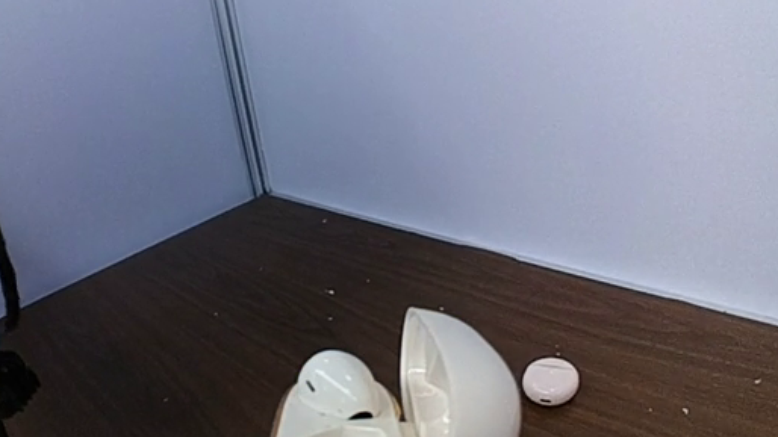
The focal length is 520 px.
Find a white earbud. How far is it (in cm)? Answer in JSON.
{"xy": [338, 384], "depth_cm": 8.8}
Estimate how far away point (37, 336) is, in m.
0.596
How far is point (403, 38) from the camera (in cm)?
64.9
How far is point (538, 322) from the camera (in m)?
0.486
